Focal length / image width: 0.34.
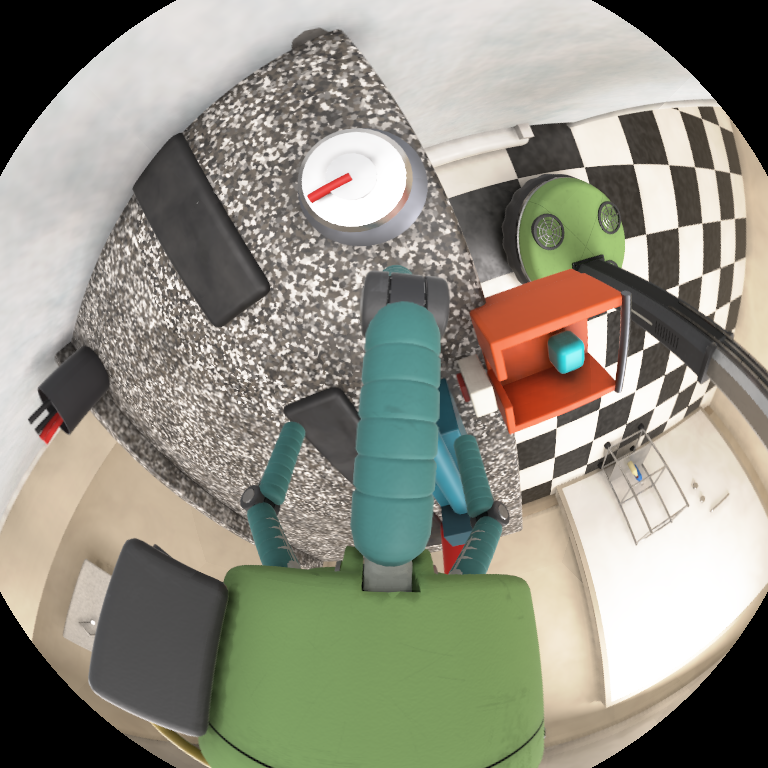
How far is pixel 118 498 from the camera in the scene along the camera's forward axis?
101.1cm

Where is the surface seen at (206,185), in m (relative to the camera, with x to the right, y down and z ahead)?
(-0.161, -0.180, 0.151)

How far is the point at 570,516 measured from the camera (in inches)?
70.57

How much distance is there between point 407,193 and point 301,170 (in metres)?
0.064

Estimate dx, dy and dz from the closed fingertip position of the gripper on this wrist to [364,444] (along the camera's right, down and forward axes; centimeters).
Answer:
(-0.3, 0.3, -9.1)

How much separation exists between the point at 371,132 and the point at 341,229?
0.064 m

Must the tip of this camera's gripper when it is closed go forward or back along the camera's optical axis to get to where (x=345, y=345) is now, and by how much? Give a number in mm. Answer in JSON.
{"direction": "forward", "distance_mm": 127}

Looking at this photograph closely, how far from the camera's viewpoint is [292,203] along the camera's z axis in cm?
17.5

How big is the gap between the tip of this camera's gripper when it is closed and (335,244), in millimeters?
147

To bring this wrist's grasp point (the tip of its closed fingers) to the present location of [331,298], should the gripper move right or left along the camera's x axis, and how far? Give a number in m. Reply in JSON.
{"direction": "left", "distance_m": 0.048}

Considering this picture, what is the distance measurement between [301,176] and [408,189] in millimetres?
63

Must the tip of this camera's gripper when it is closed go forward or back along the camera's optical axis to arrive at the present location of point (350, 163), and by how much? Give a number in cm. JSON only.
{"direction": "back", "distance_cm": 2.6}

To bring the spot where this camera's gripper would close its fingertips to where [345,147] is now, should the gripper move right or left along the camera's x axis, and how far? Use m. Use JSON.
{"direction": "left", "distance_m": 0.022}

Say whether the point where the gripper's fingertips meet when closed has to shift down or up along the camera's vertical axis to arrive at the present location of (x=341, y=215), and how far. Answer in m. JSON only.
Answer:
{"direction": "up", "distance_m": 0.104}

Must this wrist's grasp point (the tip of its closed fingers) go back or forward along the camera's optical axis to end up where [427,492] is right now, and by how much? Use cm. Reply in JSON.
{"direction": "back", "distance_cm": 9.3}

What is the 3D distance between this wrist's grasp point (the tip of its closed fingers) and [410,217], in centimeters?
13.3

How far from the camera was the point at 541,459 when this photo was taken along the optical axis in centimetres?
182.4

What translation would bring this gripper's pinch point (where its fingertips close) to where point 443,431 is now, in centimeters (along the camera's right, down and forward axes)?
(5.1, 3.5, 9.0)

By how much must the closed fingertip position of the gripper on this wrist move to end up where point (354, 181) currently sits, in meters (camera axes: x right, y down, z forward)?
(-0.016, -0.115, -0.020)

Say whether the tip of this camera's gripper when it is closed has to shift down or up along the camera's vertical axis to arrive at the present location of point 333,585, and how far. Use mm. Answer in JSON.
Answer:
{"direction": "down", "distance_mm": 24}
